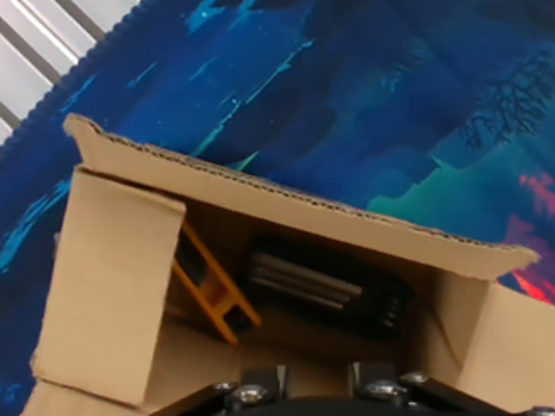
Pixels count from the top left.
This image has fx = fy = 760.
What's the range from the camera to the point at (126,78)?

Close to 50.8 cm.

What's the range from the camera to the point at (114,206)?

Close to 36.9 cm.

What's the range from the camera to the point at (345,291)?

Close to 49.1 cm.

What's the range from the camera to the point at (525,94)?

Close to 50.0 cm.

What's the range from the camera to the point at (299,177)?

Close to 51.2 cm.

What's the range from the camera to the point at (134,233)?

Close to 36.9 cm.

